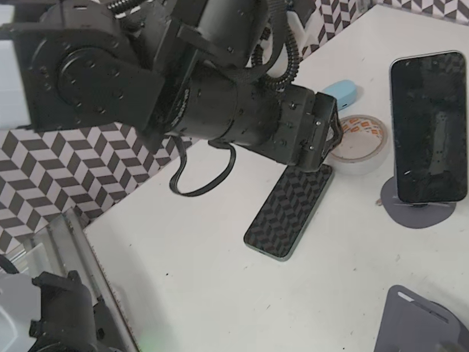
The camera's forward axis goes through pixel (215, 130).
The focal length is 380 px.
Q1. Give the position of the phone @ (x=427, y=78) in the camera frame (x right, y down, z forward), in mm.
A1. (166, -70, 372)

